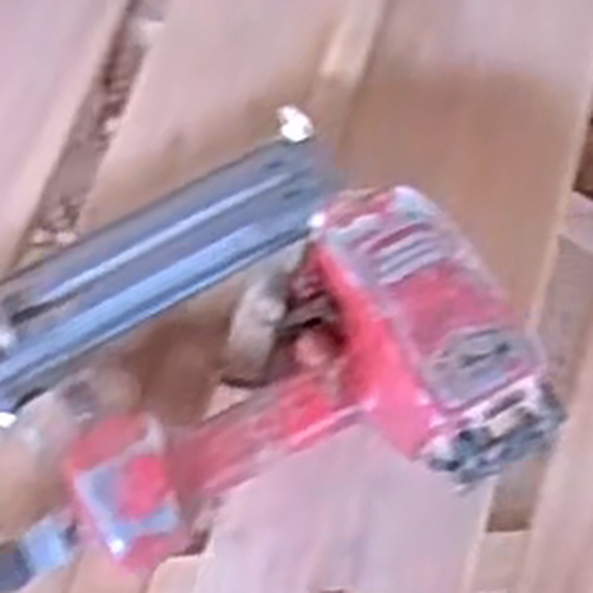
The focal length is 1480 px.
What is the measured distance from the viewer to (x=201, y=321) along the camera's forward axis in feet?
2.728

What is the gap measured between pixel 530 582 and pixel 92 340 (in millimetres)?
262

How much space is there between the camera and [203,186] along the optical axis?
836mm

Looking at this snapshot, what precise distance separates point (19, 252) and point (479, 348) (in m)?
0.272

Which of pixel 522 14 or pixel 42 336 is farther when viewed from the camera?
pixel 522 14

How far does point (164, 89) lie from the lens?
0.895 metres

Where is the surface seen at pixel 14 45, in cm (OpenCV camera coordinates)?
(-17.4, -15.4, 89.6)

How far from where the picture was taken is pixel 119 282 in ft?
2.628

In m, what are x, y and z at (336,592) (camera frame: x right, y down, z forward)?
(0.020, 0.154, 0.794)

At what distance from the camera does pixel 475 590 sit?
818mm

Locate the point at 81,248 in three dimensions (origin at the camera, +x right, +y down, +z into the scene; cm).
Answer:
(-11.9, -2.6, 81.4)

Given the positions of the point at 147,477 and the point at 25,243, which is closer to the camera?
the point at 147,477

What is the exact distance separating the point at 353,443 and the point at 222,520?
3.25 inches

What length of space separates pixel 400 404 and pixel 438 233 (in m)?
0.092

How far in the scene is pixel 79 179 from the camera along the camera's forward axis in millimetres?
874

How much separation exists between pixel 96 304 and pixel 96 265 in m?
0.023

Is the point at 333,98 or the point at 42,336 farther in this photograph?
the point at 333,98

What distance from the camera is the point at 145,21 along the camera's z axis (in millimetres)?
913

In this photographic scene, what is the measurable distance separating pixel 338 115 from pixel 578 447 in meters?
0.231

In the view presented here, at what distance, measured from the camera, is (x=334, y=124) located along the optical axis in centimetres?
86.9

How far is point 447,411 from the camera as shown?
763 millimetres
